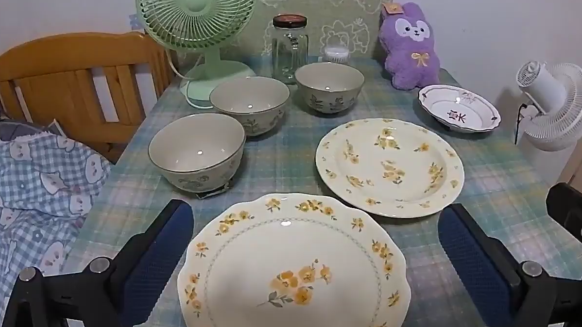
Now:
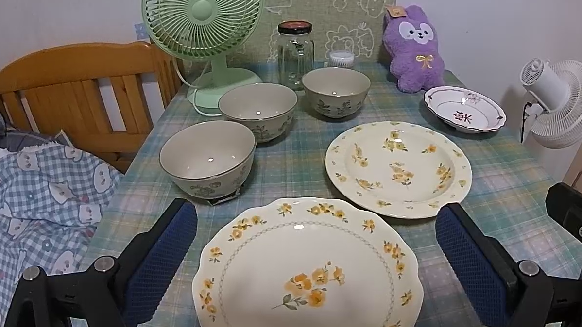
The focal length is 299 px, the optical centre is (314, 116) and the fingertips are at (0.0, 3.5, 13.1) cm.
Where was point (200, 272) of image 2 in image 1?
[186, 266]
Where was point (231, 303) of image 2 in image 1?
[216, 300]
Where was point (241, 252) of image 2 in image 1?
[228, 247]
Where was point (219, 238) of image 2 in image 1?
[206, 233]
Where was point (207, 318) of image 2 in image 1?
[191, 313]
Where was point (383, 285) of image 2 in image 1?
[370, 285]
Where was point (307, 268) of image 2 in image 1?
[294, 266]
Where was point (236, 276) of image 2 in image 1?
[222, 272]
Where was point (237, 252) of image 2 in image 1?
[223, 247]
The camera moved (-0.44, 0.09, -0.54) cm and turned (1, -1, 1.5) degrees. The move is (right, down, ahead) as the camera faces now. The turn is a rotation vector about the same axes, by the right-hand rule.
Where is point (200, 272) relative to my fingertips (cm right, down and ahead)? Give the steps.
Match in image 1: (186, 266)
Lens distortion: too large to triangulate
Estimated depth ≈ 24.6 cm
Right of the camera ≈ -11.1 cm
Down from the camera ≈ 15.1 cm
From the fingertips = (right, down, depth) − fingertips = (-11.1, 15.1, 24.6) − (0.0, 3.5, 13.1) = (-11.1, 11.6, 11.5) cm
Is that point where the fingertips would close? no
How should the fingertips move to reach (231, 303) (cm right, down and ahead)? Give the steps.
Match in image 1: (216, 300)
Lens distortion: too large to triangulate
Estimated depth ≈ 23.7 cm
Right of the camera ≈ -8.0 cm
Down from the camera ≈ 17.9 cm
From the fingertips = (right, down, depth) − fingertips = (-8.0, 17.9, 23.7) − (0.0, 3.5, 13.1) = (-8.0, 14.4, 10.6) cm
Is that point where the fingertips would close? no
